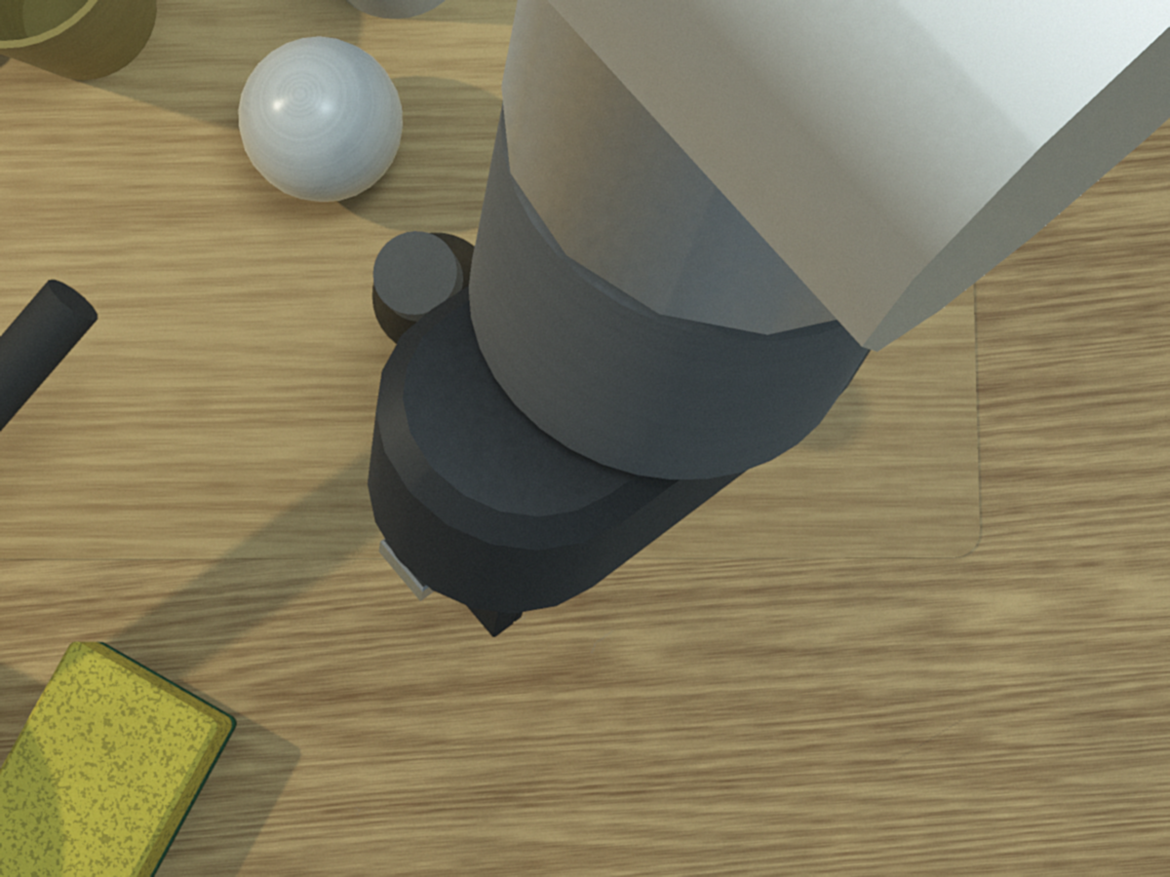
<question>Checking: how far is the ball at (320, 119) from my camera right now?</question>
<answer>The ball at (320, 119) lies at roughly 651 millimeters from the camera.</answer>
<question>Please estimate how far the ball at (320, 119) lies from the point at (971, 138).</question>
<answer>Going straight from the ball at (320, 119) to the point at (971, 138) covers 524 millimeters.</answer>
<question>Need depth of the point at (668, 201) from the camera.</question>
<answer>The distance from the camera to the point at (668, 201) is 219 millimeters.</answer>
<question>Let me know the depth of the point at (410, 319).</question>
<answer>The camera depth at the point at (410, 319) is 593 millimeters.</answer>
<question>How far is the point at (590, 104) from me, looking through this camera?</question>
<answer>From the viewpoint of this photo, the point at (590, 104) is 216 millimeters away.</answer>
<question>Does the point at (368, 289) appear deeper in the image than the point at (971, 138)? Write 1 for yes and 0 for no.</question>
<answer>1</answer>
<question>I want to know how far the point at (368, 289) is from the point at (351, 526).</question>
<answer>Going straight from the point at (368, 289) to the point at (351, 526) covers 101 millimeters.</answer>
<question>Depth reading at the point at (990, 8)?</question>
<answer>Along the camera's viewing axis, the point at (990, 8) is 151 millimeters out.</answer>
